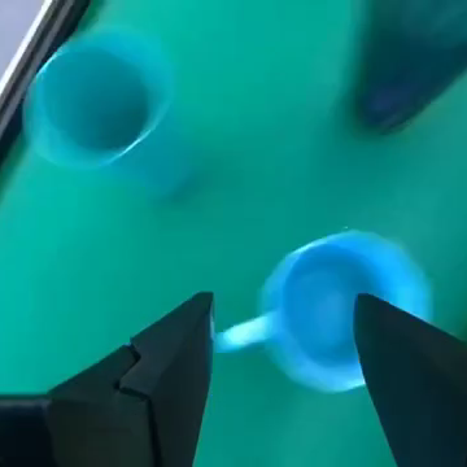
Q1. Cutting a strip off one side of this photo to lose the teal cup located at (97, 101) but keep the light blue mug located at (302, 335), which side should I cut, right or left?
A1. left

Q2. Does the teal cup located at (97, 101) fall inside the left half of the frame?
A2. yes

